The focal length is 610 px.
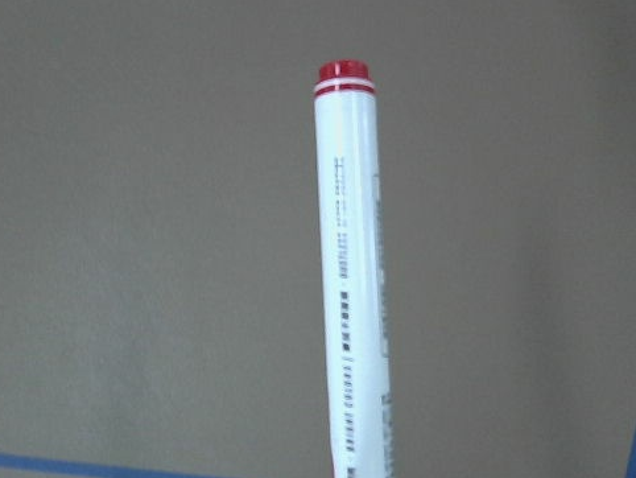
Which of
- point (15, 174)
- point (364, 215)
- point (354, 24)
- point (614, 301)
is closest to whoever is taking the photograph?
point (364, 215)

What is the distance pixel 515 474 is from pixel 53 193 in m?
0.290

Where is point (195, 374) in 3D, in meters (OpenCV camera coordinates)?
(-0.068, 0.075, 0.343)

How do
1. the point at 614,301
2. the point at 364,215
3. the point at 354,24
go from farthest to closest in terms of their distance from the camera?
the point at 614,301 → the point at 354,24 → the point at 364,215

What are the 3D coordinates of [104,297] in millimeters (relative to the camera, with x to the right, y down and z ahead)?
(-116, 32, 335)

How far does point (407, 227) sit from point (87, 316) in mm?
182

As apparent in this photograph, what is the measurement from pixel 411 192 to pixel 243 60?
100 millimetres

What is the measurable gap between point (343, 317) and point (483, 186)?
18.0cm

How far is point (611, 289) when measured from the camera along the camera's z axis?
29.5 cm

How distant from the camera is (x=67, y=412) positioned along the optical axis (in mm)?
364

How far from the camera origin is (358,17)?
0.272m

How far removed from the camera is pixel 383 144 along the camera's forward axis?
28.8cm

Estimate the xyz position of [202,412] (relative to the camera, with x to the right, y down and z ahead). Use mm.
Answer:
(-66, 99, 351)

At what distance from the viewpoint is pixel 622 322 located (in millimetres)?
300

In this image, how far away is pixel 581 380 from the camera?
313 millimetres

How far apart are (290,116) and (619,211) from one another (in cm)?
15.9

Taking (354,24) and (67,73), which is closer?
(354,24)

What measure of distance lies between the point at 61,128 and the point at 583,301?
0.895ft

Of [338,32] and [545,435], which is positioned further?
[545,435]

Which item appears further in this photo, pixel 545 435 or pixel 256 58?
pixel 545 435

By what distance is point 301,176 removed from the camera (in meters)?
0.298

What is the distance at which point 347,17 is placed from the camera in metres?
0.273

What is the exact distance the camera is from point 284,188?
0.988 feet
